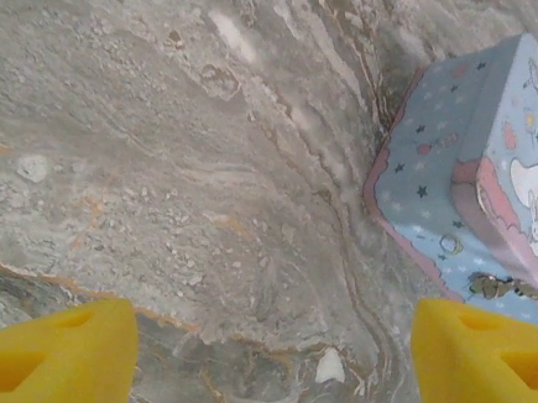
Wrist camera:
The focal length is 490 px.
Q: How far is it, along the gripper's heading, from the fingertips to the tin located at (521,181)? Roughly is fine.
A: Approximately 0.15 m
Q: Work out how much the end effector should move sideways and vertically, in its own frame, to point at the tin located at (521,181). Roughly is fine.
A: Right 0.13 m, down 0.06 m
